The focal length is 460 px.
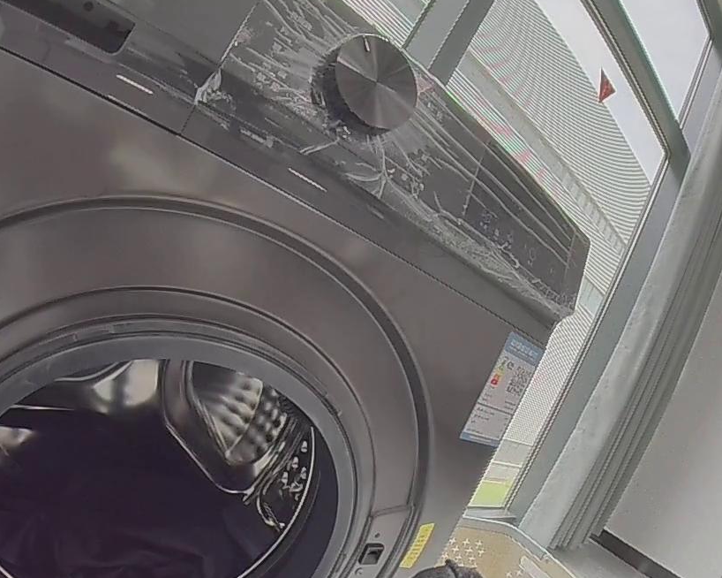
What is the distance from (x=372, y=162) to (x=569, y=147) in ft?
4.89

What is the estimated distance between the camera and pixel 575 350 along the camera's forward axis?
189.9 cm

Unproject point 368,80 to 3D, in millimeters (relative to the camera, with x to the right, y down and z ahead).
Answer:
(2, -122, 263)

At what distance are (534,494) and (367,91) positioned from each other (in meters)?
2.03

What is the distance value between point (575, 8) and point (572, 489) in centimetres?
184.1

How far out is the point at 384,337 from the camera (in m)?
0.33

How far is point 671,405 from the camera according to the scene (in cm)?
201.0

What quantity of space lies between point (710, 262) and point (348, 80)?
237.7 centimetres

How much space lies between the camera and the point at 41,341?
0.735ft

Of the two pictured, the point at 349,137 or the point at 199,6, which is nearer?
the point at 199,6

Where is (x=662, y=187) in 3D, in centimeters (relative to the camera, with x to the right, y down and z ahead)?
(140.5, -52.7, 189.1)

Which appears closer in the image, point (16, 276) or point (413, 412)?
point (16, 276)

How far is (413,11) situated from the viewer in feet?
3.70

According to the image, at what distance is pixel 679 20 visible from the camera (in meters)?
1.71

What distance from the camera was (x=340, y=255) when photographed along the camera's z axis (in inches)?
11.75

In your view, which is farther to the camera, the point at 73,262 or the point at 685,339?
the point at 685,339

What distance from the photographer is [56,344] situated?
22.7 cm

